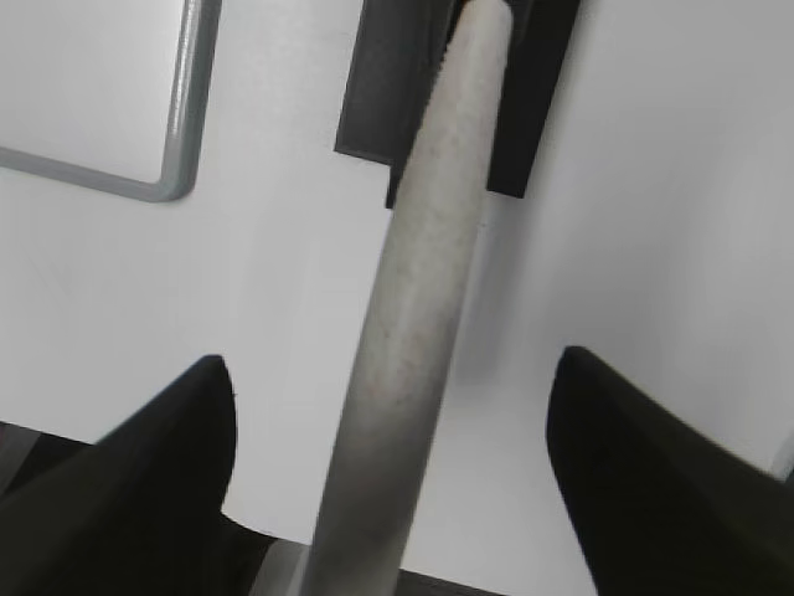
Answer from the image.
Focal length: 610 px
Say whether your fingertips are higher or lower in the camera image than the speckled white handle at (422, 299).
lower
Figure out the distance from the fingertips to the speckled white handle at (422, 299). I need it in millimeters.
approximately 25 millimeters
